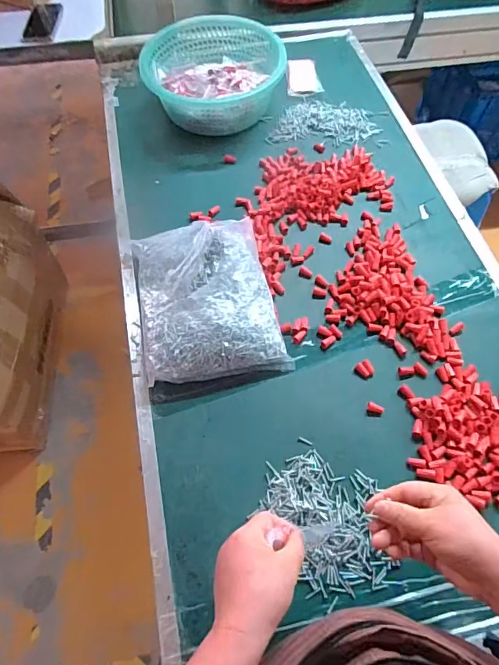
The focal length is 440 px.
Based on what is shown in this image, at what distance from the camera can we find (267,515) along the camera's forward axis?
17.48 inches

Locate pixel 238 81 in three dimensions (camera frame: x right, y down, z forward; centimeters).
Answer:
(-2.0, -48.4, 85.4)

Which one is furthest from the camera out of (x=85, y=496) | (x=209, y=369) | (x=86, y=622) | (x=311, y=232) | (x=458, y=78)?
(x=458, y=78)

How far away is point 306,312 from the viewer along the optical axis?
690mm

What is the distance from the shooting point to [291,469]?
0.569m

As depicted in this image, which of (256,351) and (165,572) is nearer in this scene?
(165,572)

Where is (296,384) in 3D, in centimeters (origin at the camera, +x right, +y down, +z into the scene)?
(6.7, 7.4, 63.1)

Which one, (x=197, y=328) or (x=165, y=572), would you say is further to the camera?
(x=197, y=328)

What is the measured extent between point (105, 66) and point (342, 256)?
752 mm

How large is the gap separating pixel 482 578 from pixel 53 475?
3.960 feet

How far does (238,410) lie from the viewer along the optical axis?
0.611 m

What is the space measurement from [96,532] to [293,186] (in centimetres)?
107.2

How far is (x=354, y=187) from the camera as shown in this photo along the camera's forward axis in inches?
31.85

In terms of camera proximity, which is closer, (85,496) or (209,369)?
(209,369)

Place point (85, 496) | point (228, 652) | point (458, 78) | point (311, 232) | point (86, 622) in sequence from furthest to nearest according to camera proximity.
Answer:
1. point (458, 78)
2. point (85, 496)
3. point (86, 622)
4. point (311, 232)
5. point (228, 652)

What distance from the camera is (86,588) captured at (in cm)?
117.2

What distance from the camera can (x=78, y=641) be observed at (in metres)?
1.120

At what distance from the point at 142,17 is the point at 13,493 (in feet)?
4.492

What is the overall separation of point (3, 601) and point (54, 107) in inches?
86.38

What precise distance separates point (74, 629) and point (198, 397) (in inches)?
36.00

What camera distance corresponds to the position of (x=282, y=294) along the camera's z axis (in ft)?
2.321

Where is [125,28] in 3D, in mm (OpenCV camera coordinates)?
(-325, -800, 1163)

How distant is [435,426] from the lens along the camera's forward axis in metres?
0.588
